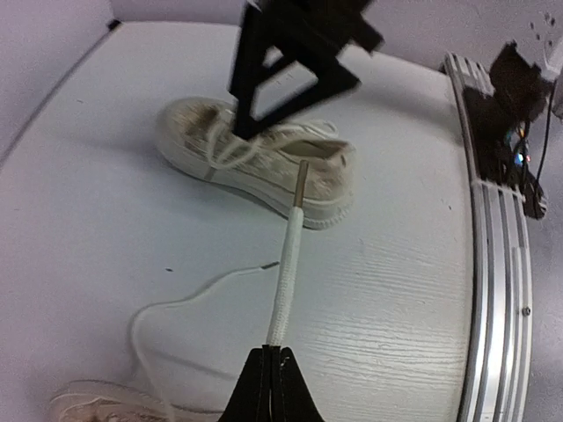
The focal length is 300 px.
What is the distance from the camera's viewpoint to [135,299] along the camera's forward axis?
0.950 ft

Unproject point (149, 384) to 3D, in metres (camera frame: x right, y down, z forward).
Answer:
(-0.124, 0.179, 0.246)

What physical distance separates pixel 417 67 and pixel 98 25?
2.240 ft

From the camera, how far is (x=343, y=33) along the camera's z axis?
0.161 metres

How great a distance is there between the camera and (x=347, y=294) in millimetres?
300

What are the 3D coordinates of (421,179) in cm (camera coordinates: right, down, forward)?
(20.3, -3.6, 37.7)

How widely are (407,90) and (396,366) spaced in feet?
1.457

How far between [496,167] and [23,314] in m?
0.703

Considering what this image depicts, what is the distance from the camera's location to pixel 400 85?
48.0 cm

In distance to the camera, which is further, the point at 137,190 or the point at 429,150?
the point at 429,150

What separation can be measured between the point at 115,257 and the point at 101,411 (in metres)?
0.174

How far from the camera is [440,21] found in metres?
0.419

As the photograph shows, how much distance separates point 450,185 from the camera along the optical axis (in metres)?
0.374

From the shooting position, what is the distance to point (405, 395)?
0.804 feet

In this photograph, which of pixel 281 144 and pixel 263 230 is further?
pixel 263 230

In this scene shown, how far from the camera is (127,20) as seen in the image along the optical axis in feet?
1.910

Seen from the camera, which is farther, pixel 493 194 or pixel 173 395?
pixel 493 194

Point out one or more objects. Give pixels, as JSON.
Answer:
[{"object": "white lace", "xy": [287, 272]}]
